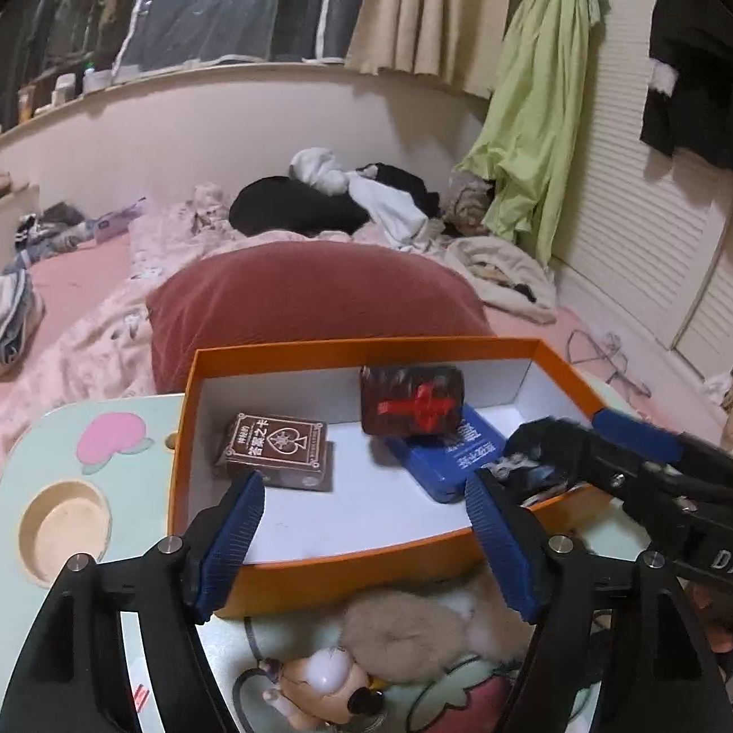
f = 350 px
Question: In a nearest-first ordering of the fluffy beige pompom and the brown card deck by distance from the camera, would placing the brown card deck first be wrong or correct?
Answer: Wrong.

Question: With a dark bar growing down from the image's top, would the brown card deck stay uncovered longer than the fluffy beige pompom?
Answer: No.

